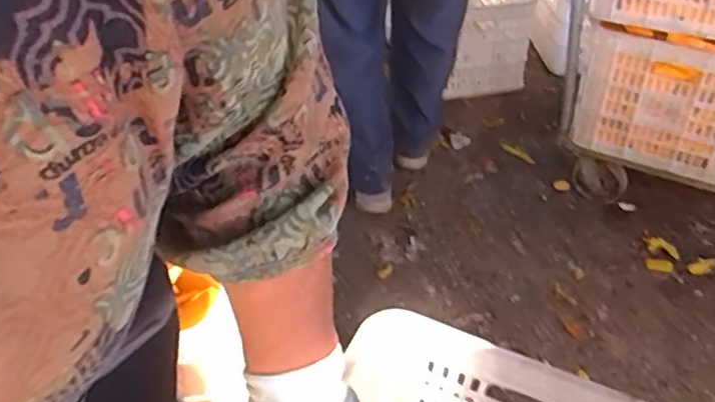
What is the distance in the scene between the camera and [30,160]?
0.695ft

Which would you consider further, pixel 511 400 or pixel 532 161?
pixel 532 161

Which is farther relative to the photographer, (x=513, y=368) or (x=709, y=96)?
(x=709, y=96)

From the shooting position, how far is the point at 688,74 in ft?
3.882

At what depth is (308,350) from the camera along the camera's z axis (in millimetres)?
387

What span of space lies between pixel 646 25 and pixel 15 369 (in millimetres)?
1221

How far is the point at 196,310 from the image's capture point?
0.696 meters

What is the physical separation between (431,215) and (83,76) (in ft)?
4.449

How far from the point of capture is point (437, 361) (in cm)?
68.4

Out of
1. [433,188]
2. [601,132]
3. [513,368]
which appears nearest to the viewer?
[513,368]

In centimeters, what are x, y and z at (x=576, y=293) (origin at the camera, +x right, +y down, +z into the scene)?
(45.8, 18.9, 136.2)

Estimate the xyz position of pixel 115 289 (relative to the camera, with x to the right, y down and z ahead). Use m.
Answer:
(-0.099, 0.036, 0.278)

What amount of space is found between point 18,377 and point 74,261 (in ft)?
0.153

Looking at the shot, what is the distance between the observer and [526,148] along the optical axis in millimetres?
1687

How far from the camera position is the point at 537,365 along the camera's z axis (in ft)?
2.098

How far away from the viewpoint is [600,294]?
4.442 feet

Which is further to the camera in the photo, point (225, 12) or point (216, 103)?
point (216, 103)

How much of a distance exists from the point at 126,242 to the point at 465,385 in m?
0.510

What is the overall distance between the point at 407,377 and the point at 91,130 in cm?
56.6

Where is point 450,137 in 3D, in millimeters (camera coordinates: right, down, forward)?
(254, -176, 1753)

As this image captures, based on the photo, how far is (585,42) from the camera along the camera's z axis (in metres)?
1.294

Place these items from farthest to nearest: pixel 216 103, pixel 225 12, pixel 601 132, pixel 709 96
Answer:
pixel 601 132, pixel 709 96, pixel 216 103, pixel 225 12

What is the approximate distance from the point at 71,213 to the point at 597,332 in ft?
4.051
